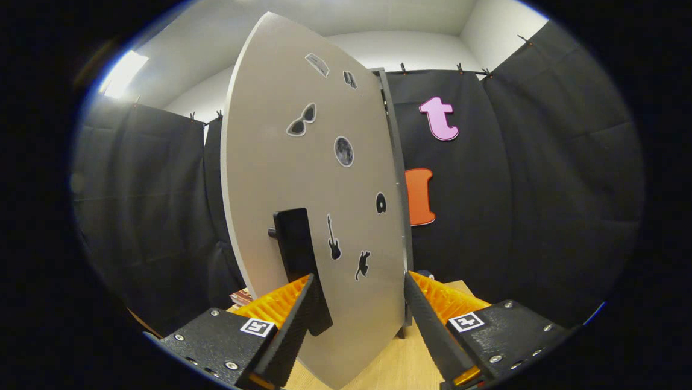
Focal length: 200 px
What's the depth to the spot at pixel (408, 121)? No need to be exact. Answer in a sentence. I'd say 83 centimeters.
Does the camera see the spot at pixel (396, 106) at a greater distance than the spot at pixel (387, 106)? yes
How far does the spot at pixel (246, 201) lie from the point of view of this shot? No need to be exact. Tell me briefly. Maybe 13 centimeters.
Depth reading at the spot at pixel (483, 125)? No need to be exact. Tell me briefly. About 73 centimeters from the camera.
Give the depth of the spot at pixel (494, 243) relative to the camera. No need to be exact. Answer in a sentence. That's 72 centimeters.
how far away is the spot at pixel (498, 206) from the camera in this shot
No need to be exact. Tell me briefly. Approximately 72 centimeters.
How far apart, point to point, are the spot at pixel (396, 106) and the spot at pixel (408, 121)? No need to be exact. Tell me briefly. Roughly 11 centimeters.
